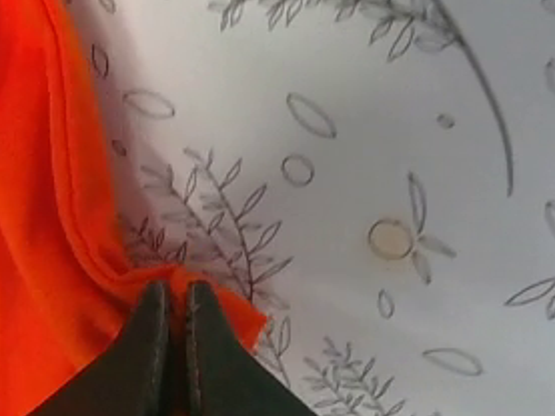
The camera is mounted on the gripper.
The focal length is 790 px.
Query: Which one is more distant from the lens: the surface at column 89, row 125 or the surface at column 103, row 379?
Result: The surface at column 89, row 125.
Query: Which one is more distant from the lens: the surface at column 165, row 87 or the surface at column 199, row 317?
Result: The surface at column 165, row 87.
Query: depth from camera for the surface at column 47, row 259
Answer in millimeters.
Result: The depth is 153 mm.
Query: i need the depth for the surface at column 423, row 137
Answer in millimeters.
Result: About 147 mm.
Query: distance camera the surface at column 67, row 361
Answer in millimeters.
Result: 166 mm or so.
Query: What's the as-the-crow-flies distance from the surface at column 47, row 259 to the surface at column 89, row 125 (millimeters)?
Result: About 28 mm.
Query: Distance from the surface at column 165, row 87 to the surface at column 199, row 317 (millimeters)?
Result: ~52 mm
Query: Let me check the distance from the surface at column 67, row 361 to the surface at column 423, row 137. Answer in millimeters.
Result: Just about 87 mm.
